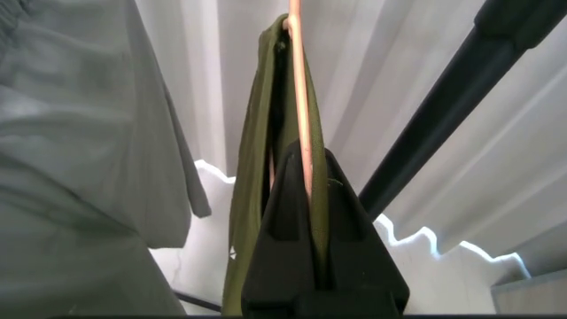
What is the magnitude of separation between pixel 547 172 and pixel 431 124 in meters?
0.994

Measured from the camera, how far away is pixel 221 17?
2.368ft

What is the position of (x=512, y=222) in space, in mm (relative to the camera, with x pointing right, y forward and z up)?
(873, 1067, -244)

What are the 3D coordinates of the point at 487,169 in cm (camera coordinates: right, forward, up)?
(65.6, 90.0, -3.6)

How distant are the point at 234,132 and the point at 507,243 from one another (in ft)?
3.942

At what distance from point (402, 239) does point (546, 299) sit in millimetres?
507

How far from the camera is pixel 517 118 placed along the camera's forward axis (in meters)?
0.736

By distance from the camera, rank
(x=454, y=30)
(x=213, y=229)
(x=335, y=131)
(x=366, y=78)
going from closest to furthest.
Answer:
(x=454, y=30) < (x=366, y=78) < (x=335, y=131) < (x=213, y=229)

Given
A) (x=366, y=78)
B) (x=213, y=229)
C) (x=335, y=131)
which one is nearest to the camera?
(x=366, y=78)

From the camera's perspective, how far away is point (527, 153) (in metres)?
0.819

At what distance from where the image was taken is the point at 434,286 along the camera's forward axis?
1.166 metres

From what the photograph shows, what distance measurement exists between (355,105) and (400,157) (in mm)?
681

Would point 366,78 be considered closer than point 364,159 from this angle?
Yes

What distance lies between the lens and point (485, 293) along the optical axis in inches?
46.69

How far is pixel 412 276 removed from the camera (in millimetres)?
1172

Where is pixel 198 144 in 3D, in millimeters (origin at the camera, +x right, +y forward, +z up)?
(-348, 1191, 58)

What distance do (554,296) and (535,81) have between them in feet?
2.758

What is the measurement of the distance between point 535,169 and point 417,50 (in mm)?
560

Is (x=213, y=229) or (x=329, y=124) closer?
(x=329, y=124)

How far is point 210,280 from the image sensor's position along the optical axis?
1.020 metres

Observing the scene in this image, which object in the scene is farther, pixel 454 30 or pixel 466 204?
pixel 466 204

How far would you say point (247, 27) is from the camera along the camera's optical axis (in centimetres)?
72.5

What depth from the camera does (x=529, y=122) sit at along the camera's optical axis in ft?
2.425
